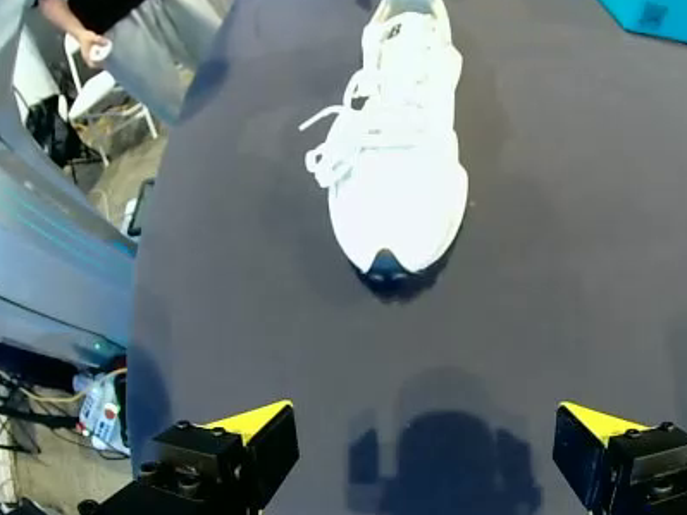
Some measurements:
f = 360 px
Note to self: check how much farther point (148, 241) is from the camera than point (450, 445). [mm] Answer in a sentence. Along the viewing axis, point (148, 241) lies beyond point (450, 445) by 151 millimeters.
What distance separates the shoe located at (400, 138) from the camera? [mm] Answer in a sentence. The camera sees the shoe located at (400, 138) at a depth of 230 millimeters.
How far is point (410, 316) from me, looking through this camera? [mm] Answer in a sentence. Point (410, 316) sits 261 millimeters from the camera.
which of point (372, 223) and point (241, 12) does the camera see from farther away
Answer in a sentence. Comparing point (372, 223) with point (241, 12), the object at greater depth is point (241, 12).
